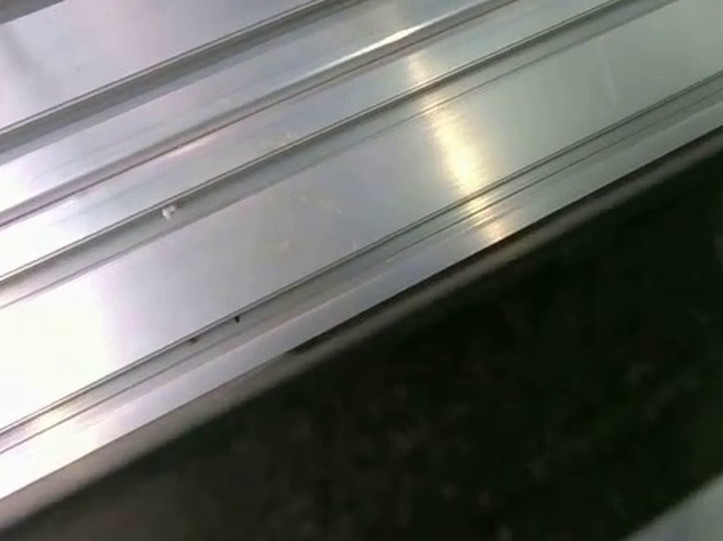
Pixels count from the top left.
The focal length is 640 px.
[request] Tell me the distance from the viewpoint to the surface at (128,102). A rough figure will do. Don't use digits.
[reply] Twenty centimetres
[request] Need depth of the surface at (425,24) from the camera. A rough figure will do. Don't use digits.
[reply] Twenty-one centimetres
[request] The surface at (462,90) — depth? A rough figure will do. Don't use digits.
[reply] Twenty-two centimetres
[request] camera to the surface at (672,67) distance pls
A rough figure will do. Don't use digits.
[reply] Twenty-two centimetres
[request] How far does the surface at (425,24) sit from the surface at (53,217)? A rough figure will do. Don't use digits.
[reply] Fourteen centimetres
